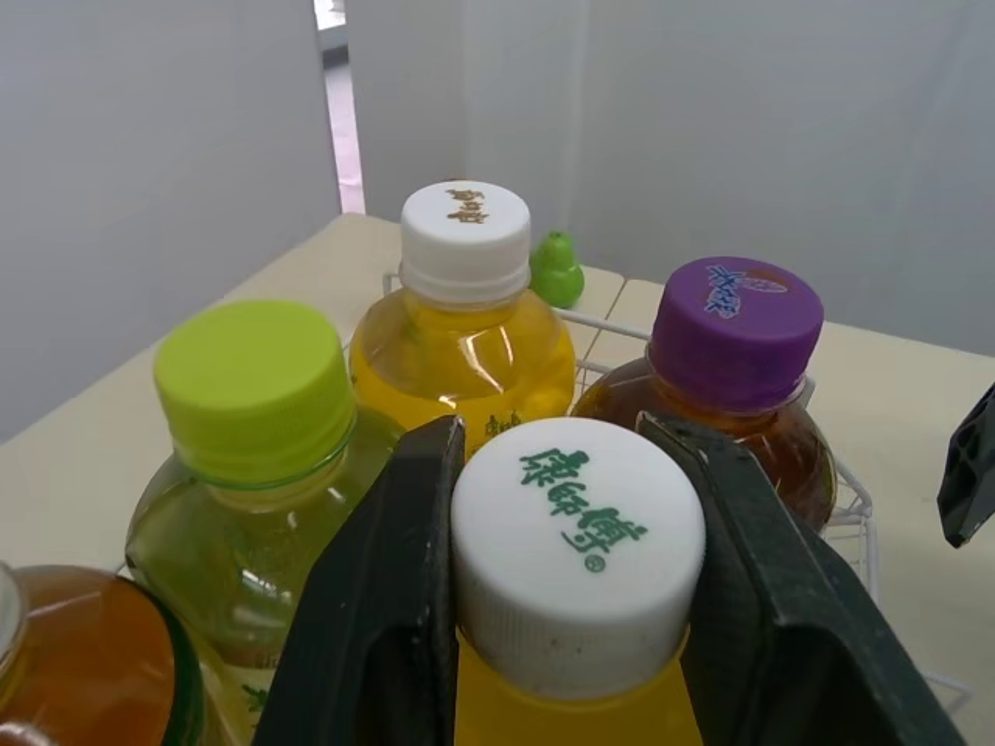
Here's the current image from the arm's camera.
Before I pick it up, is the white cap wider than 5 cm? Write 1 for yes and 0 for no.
0
